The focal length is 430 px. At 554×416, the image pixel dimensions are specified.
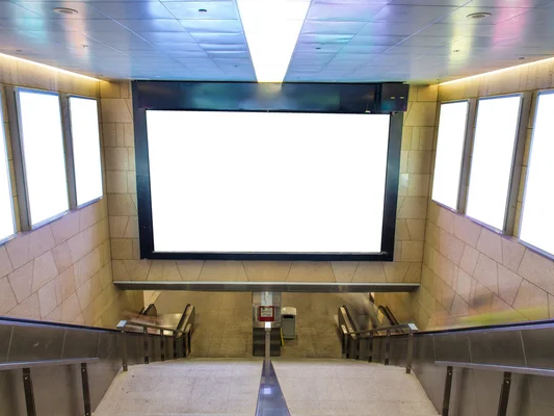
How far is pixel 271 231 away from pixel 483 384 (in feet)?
15.8

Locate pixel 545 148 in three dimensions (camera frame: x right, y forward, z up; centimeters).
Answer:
(268, 428, 60)

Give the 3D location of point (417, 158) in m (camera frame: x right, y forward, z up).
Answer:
(2.36, 7.19, 0.83)

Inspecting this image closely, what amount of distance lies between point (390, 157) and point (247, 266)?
309 centimetres

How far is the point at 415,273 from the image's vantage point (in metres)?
7.61

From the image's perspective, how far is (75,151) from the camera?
588 centimetres

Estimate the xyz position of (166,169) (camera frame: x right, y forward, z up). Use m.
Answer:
(-1.85, 7.14, 0.65)

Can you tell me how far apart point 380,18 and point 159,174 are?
533 cm

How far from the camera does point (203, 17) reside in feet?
8.35

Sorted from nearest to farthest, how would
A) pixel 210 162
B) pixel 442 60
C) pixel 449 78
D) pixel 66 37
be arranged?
pixel 66 37, pixel 442 60, pixel 449 78, pixel 210 162

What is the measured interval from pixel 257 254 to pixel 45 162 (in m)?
3.64

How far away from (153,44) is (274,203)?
4.12 m

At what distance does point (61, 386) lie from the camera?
10.1ft

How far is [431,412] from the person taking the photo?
3.66 m

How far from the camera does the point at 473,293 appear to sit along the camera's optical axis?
5667mm

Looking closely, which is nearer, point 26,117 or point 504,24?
point 504,24

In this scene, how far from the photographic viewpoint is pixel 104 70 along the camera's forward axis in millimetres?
5473

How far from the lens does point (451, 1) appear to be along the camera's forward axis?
2168mm

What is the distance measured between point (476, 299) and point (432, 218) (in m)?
1.85

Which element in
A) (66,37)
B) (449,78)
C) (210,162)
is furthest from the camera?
(210,162)

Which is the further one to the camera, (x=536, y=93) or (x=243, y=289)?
(x=243, y=289)

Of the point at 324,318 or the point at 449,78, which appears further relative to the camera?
the point at 324,318

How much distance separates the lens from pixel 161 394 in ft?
12.8
